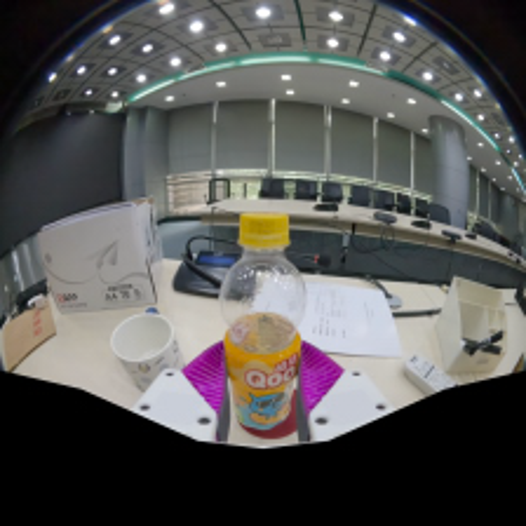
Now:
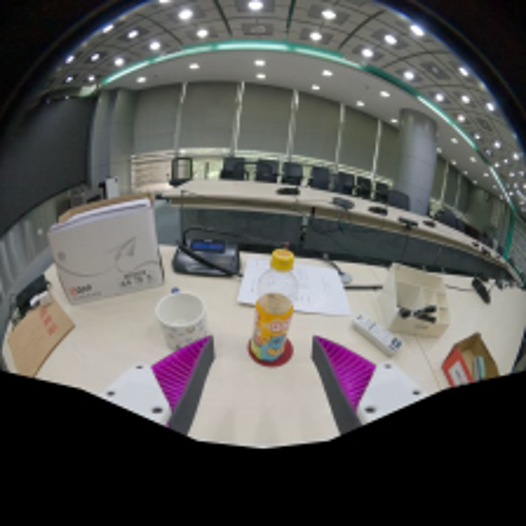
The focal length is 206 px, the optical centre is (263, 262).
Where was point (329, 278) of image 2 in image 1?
[374, 302]
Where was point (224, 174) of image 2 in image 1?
[262, 195]
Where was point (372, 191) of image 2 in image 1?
[412, 208]
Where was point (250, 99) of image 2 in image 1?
[282, 117]
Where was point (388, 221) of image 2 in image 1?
[433, 236]
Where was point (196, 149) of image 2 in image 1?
[233, 170]
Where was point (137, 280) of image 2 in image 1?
[123, 295]
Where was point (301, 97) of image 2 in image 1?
[334, 113]
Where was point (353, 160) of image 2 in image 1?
[390, 177]
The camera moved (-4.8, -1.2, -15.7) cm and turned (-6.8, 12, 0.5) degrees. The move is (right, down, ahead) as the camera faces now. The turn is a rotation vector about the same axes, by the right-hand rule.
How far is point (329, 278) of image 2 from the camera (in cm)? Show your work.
Same point in image 1: (374, 302)
Lens distortion: too large to triangulate
Depth by eye ~ 61.3 cm
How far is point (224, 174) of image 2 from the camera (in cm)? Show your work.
Same point in image 1: (262, 195)
Lens distortion: too large to triangulate
Depth by eye ~ 422.8 cm
